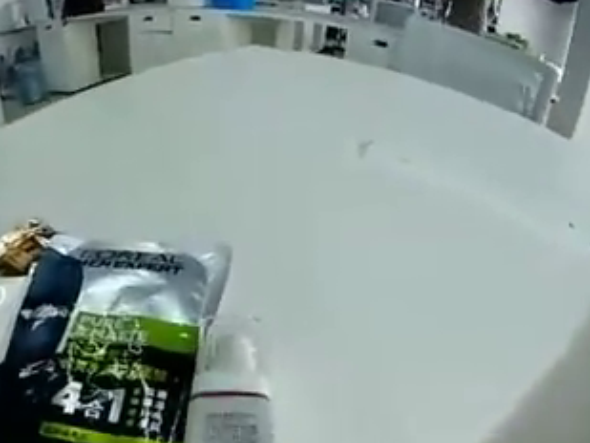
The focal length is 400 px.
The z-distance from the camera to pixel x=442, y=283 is 243 mm.
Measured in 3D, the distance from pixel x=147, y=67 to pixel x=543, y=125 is 2522 mm.
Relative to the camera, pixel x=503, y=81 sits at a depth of 928 mm.
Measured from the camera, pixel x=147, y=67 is 2598 mm away.
